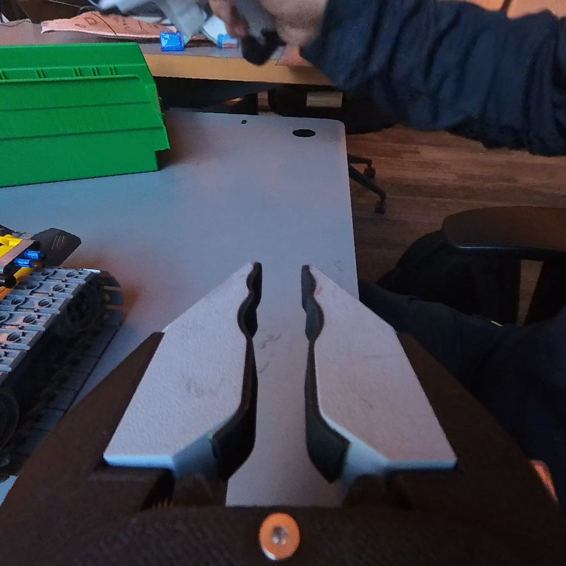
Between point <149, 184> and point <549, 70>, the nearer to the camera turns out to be point <549, 70>.
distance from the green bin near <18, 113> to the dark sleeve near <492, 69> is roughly 45.3 cm
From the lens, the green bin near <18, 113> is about 34.2 cm away.
